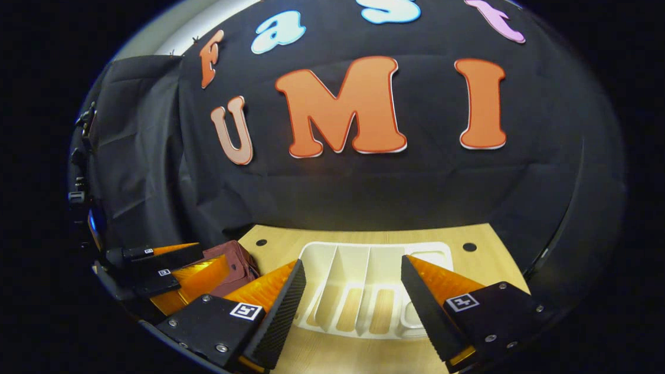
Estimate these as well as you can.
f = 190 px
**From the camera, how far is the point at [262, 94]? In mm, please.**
In this image, the depth of the point at [262, 94] is roughly 520 mm.

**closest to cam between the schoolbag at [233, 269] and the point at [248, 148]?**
Weighing the schoolbag at [233, 269] against the point at [248, 148] for camera distance, the nearer is the schoolbag at [233, 269].

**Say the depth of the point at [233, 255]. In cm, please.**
Measured from the camera, the point at [233, 255] is 54.5 cm away.

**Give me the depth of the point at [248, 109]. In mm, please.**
Measured from the camera, the point at [248, 109] is 562 mm away.

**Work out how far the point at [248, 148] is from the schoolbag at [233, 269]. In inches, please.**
The vector from the point at [248, 148] to the schoolbag at [233, 269] has a length of 19.2 in.

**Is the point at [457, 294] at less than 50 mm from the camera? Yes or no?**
no

